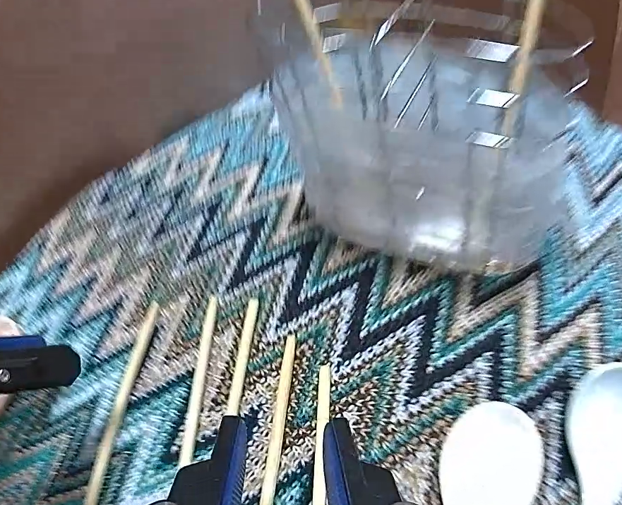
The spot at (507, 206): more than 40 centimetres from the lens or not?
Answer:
No.
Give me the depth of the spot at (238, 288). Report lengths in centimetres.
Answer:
25.0 centimetres.
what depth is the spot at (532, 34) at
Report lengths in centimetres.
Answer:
15.3 centimetres.
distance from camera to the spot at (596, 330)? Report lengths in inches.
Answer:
7.5 inches.
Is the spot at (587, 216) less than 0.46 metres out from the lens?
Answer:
Yes.
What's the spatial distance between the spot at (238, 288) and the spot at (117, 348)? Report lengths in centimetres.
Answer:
8.2 centimetres.
